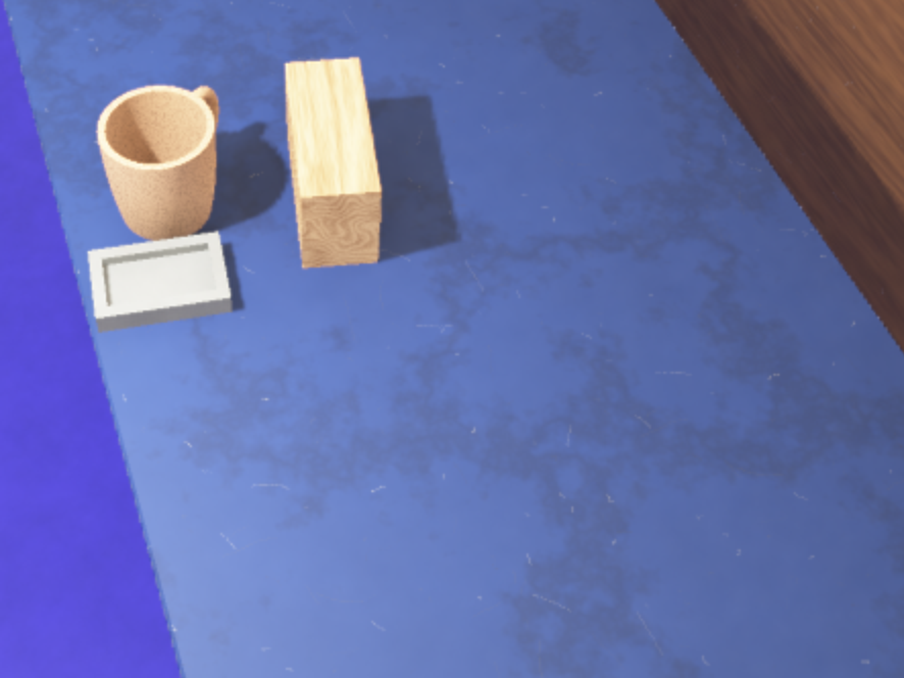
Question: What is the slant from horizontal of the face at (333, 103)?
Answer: About 0°.

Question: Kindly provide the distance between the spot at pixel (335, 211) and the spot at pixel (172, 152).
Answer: About 0.15 m.

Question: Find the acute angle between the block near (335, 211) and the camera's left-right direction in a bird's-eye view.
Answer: About 81°.

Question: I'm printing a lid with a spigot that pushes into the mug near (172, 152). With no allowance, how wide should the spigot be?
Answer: About 0.07 m.

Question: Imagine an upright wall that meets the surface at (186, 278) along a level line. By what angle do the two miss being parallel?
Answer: About 90°.

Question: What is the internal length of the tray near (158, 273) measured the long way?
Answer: About 0.07 m.

